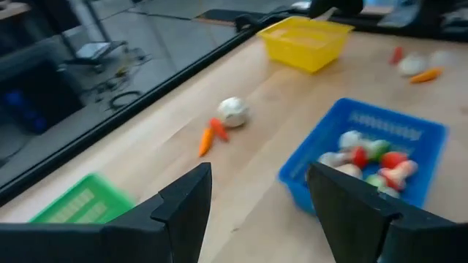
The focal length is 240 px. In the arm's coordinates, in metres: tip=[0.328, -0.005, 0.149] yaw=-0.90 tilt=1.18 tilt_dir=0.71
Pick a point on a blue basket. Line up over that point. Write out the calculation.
Blue basket: at (365, 149)
Where the gripper would land: below the image
Gap right in the image ≈ 0.135 m
Gap up in the image ≈ 0.133 m
Image right, in the arm's axes = (cos(yaw), sin(yaw)) = (cos(-0.90), sin(-0.90)) = (0.622, -0.783)
Image up, in the arm's axes = (-sin(yaw), cos(yaw)) = (0.783, 0.622)
Move = gap right × image right + gap up × image up = 0.135 × (0.622, -0.783) + 0.133 × (0.783, 0.622) = (0.188, -0.023) m
New position = tip + move = (0.328, -0.005) + (0.188, -0.023) = (0.516, -0.028) m
Distance to move = √(0.188² + (-0.023)²) = 0.189 m
Already lined up (within 0.02 m)? 0.189 ≥ 0.02, so no
